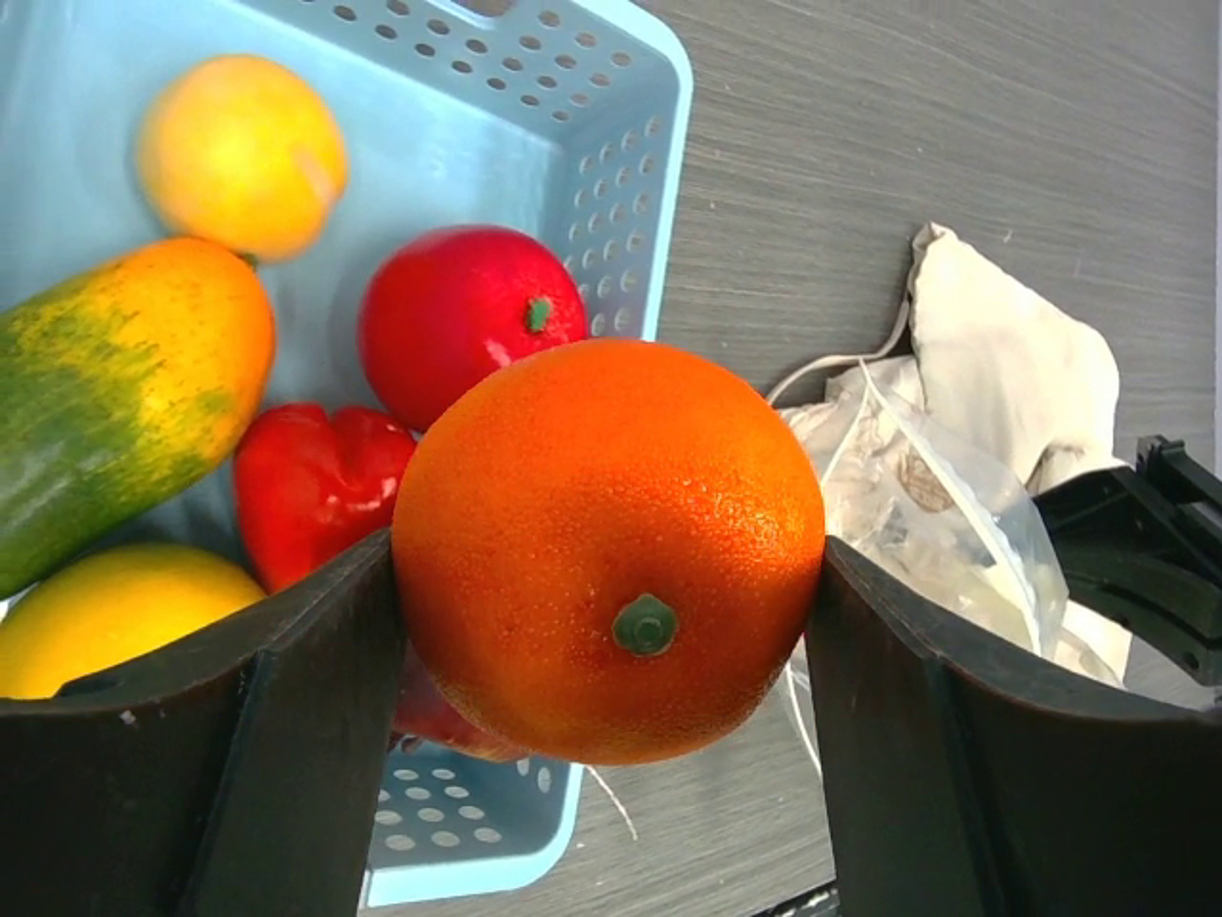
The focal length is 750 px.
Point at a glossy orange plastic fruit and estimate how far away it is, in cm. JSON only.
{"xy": [608, 545], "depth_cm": 11.1}
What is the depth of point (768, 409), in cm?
12.7
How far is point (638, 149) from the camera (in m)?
0.28
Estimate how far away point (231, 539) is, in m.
0.27
